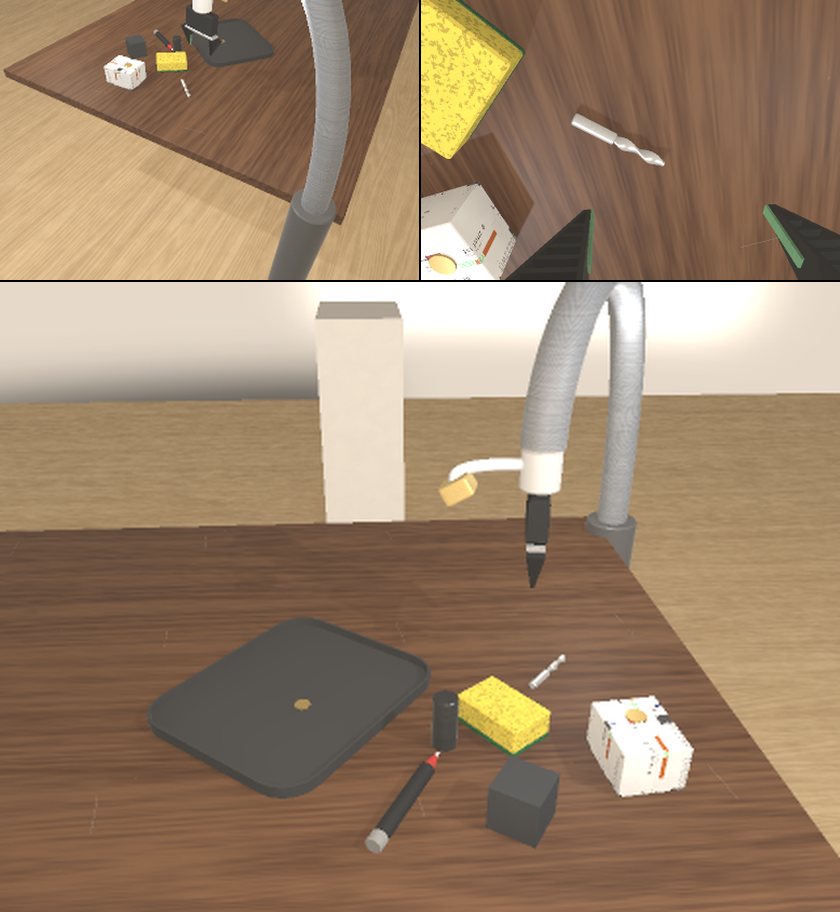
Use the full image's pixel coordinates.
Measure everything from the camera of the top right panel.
<question>Straight-line distance, gripper fingertips to the coin? Tell me briefly.</question>
<answer>0.219 meters from the fingertips.</answer>
<question>how should u move the fingers to reach the box @ (x=443, y=231) (side, height, depth)
Reply in plain English.</question>
<answer>0.157 meters left, 0.086 meters down and 0.080 meters forward from the fingertips.</answer>
<question>Looking down from my wrist, is the drill bit off to my left?</question>
<answer>yes</answer>
<question>In the gripper's own frame, what's the up/down move from the current aim to the sponge @ (x=445, y=72)? Tell me briefly.</question>
<answer>Go 0.031 meters up.</answer>
<question>depth from camera for the drill bit
Tell me briefly.</question>
<answer>The camera is 0.248 meters from the drill bit.</answer>
